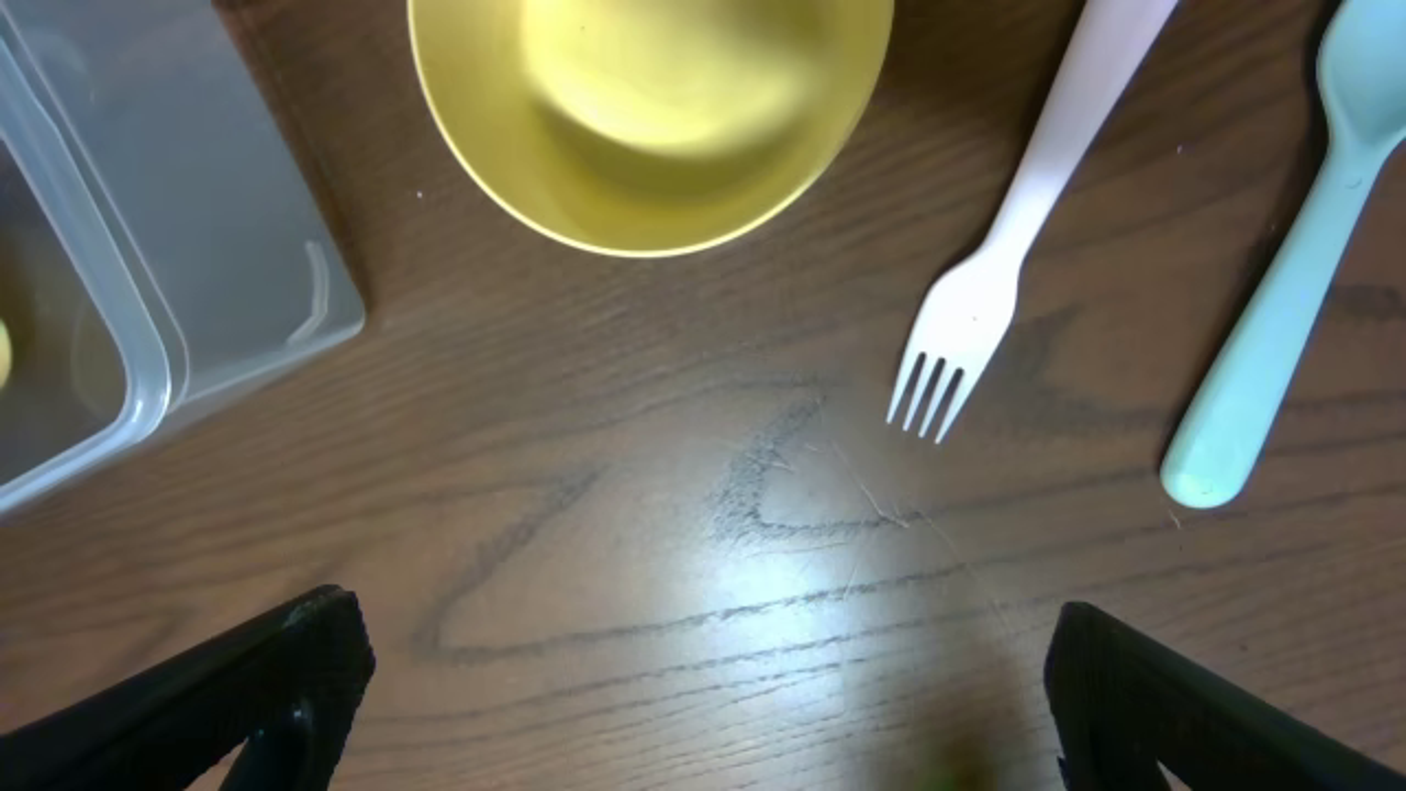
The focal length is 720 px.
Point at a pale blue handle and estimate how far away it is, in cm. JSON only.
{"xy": [1226, 420], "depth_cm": 20.6}
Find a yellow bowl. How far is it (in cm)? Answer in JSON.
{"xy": [646, 119], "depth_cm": 21.7}
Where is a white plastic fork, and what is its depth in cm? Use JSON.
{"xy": [969, 304], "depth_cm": 21.2}
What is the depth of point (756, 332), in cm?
22.9
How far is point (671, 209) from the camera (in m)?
0.21
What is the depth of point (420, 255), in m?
0.24
